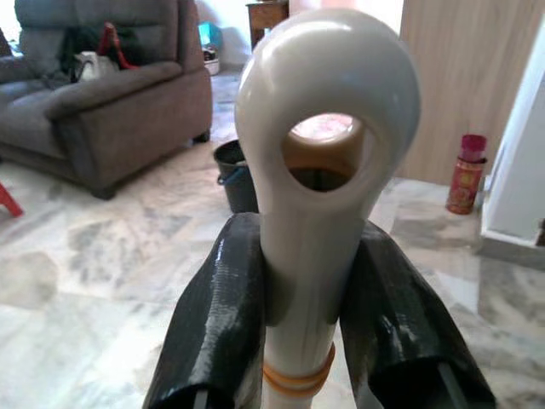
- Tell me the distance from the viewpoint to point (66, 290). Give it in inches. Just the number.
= 46.9
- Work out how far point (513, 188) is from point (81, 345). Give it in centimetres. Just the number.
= 134.2
